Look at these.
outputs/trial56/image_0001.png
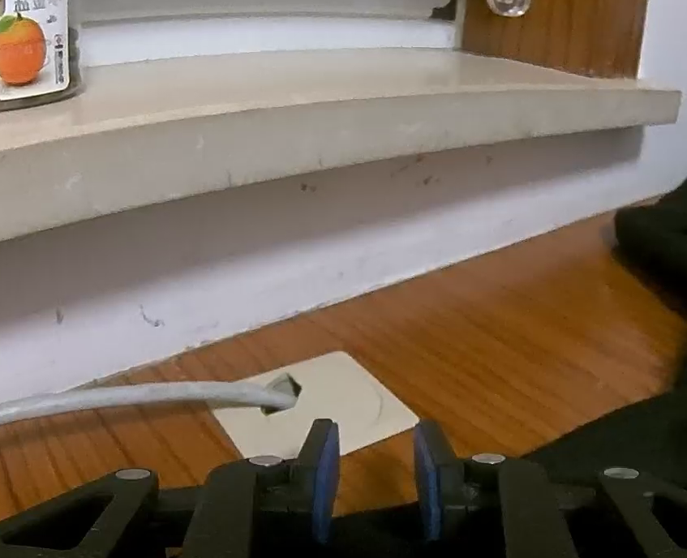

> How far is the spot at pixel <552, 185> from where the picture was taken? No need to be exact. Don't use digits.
four hundred millimetres
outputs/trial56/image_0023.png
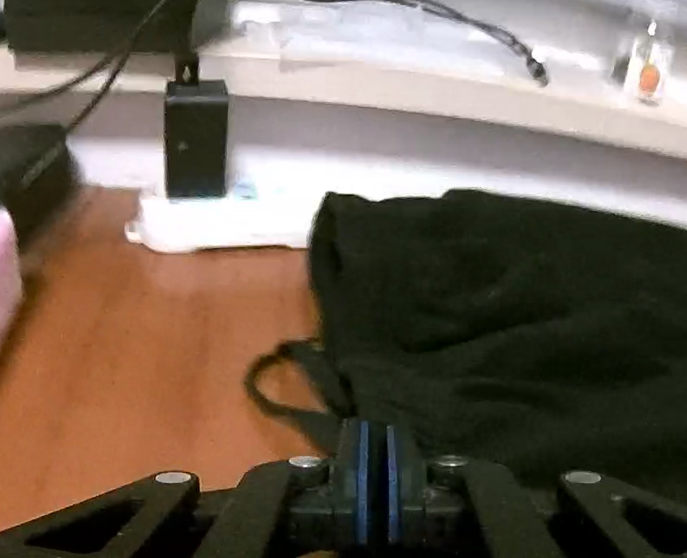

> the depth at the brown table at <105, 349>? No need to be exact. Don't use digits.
two hundred seventy-nine millimetres
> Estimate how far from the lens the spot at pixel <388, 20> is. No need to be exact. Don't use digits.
four hundred thirty-five millimetres
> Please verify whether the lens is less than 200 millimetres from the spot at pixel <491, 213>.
no
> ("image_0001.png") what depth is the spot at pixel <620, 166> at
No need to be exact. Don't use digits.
four hundred fifty-nine millimetres
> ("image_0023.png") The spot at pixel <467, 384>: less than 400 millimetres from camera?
yes
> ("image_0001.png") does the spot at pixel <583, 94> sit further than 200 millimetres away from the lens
yes
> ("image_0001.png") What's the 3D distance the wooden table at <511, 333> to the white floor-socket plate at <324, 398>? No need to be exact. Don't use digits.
one hundred five millimetres
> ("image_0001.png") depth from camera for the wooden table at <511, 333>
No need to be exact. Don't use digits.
two hundred ninety millimetres
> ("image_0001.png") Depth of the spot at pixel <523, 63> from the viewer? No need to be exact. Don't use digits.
three hundred eighty-eight millimetres
